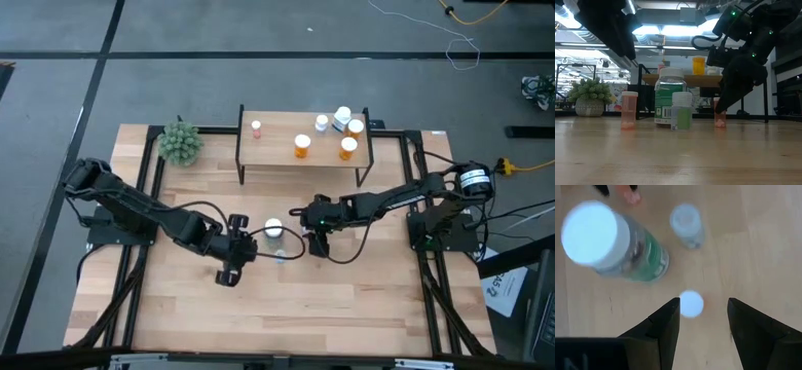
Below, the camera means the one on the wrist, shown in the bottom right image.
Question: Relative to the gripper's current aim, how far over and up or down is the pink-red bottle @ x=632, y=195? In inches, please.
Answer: 3.7 in left and 3.5 in up.

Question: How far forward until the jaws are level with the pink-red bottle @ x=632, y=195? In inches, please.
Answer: 7.1 in more.

